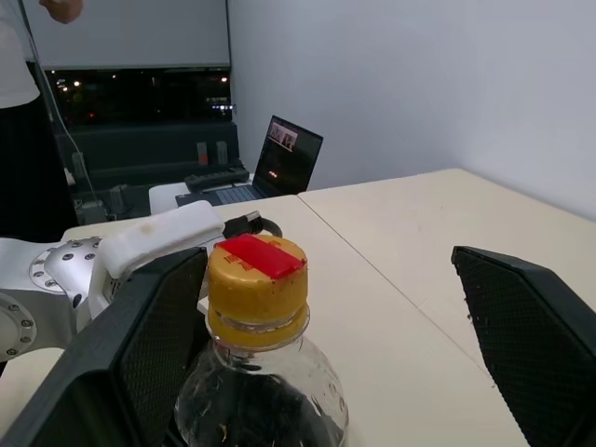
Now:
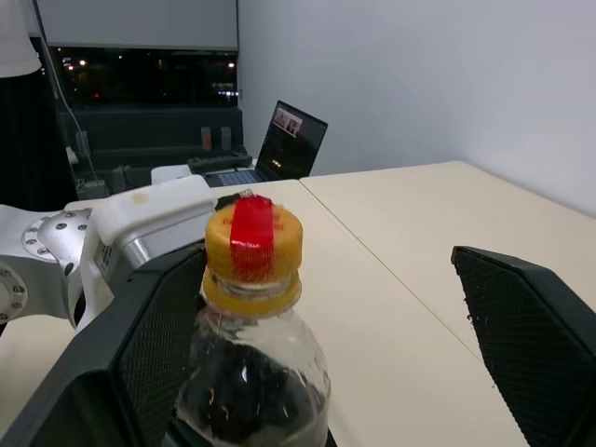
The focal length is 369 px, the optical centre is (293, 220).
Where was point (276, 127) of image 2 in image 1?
[271, 141]
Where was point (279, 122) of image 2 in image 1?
[275, 137]
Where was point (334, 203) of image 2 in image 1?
[334, 217]
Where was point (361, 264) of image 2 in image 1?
[364, 279]
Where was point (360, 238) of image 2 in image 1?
[362, 252]
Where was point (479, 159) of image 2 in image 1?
[474, 166]
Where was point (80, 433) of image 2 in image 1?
on the gripper
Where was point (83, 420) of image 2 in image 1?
on the gripper
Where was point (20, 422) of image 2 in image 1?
on the gripper
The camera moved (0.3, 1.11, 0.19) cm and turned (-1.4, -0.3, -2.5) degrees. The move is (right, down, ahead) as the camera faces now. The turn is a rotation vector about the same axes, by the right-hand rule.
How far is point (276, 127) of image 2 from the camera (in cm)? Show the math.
In image 1: (271, 141)
Lens distortion: small
Corrected for the turn = (271, 141) rotated by (1.4, 0.3, 2.5) degrees = (277, 131)
Disparity in y = 131 - 127 = 4 px, too small to triangulate
Depth by eye: about 113.6 cm
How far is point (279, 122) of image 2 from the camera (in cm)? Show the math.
In image 1: (275, 137)
Lens distortion: small
Corrected for the turn = (275, 137) rotated by (1.4, 0.3, 2.5) degrees = (281, 127)
Disparity in y = 127 - 122 = 5 px, too small to triangulate
Depth by eye: about 112.5 cm
